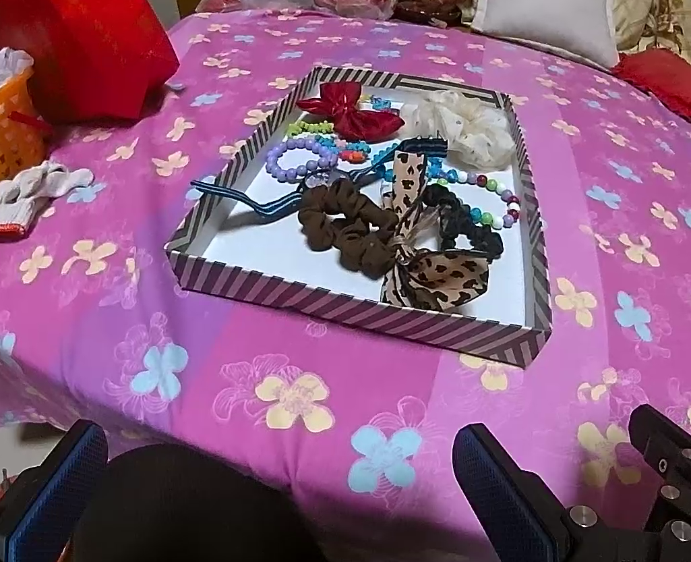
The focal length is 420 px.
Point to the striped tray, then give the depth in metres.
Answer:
(352,306), 0.218 metres

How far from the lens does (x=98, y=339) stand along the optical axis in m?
0.226

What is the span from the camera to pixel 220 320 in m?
0.240

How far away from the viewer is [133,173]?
0.354 m

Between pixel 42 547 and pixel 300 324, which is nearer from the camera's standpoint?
pixel 42 547

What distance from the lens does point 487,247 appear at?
277 millimetres

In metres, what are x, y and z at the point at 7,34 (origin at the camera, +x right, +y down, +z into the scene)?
(-0.375, -0.309, 0.300)

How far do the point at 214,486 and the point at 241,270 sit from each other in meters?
0.114

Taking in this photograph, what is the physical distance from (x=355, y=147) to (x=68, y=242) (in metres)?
0.262

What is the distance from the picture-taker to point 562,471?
0.182 m

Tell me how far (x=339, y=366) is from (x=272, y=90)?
0.392m

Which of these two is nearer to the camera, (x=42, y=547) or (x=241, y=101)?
(x=42, y=547)

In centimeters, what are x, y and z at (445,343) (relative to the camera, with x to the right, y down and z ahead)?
(5.6, 3.3, 22.4)

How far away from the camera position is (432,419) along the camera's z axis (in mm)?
203

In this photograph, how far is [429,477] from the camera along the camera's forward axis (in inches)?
7.18

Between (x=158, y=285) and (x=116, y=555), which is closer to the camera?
(x=116, y=555)

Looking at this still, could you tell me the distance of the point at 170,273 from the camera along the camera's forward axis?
0.263 m

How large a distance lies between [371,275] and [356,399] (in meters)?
0.086
